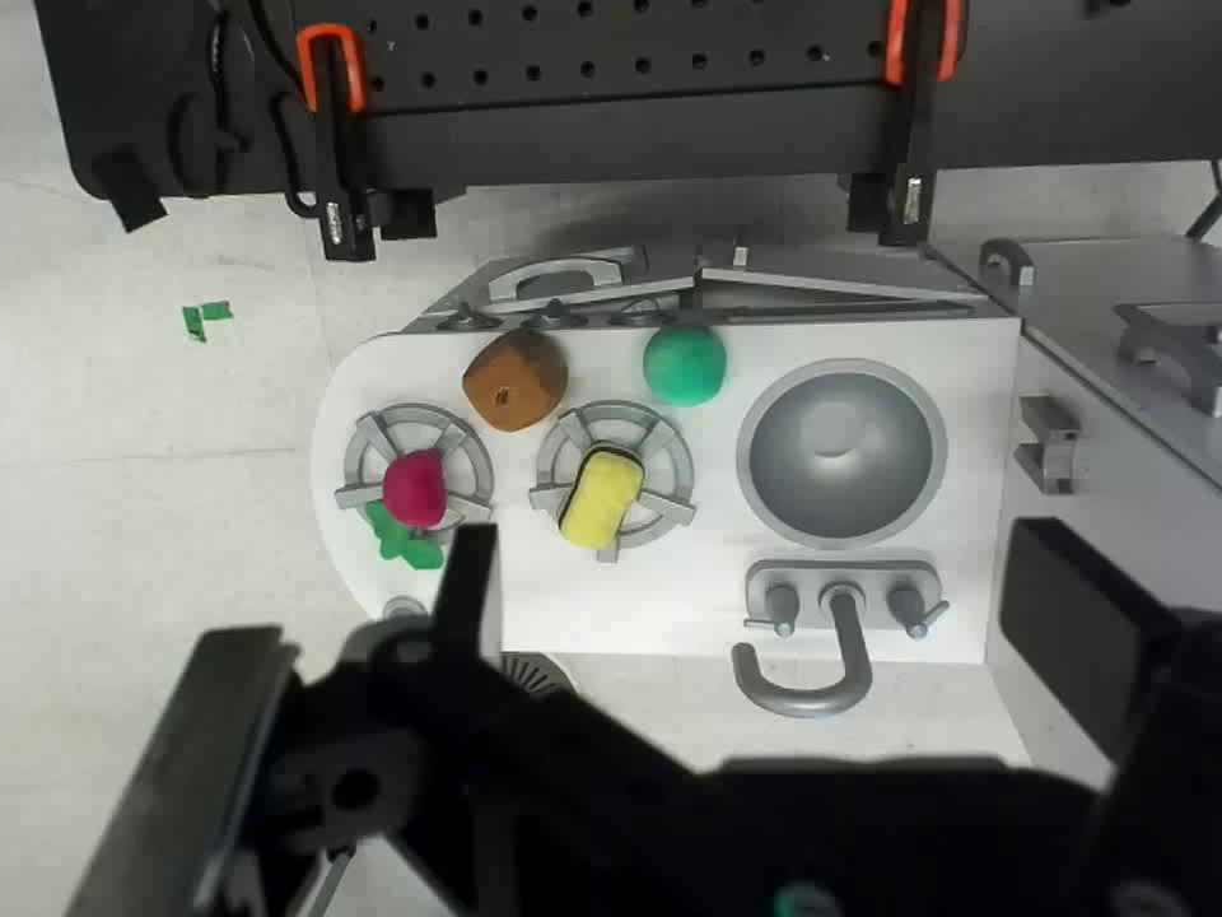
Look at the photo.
Question: Judging by the image, how wide do you think the green ball at pixel (x=684, y=358) is (centimetres)? Don't use digits.
Answer: six centimetres

Question: Find the depth of the green ball at pixel (x=684, y=358). (Unit: centimetres) Don't use digits.
Answer: seventy-one centimetres

